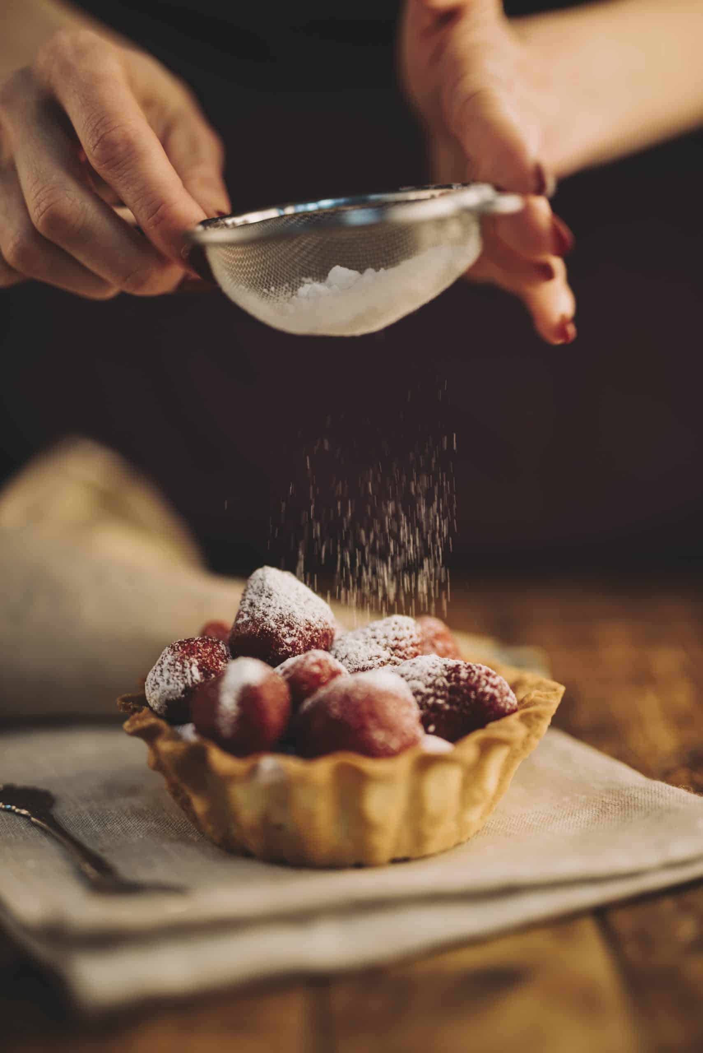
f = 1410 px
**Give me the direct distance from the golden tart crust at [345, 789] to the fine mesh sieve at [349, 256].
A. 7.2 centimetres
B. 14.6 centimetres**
B. 14.6 centimetres

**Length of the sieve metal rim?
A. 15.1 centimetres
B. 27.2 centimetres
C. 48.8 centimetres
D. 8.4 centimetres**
D. 8.4 centimetres

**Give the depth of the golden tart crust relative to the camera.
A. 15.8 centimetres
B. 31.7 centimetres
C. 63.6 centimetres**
B. 31.7 centimetres

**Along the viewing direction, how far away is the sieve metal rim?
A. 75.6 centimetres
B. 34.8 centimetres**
B. 34.8 centimetres

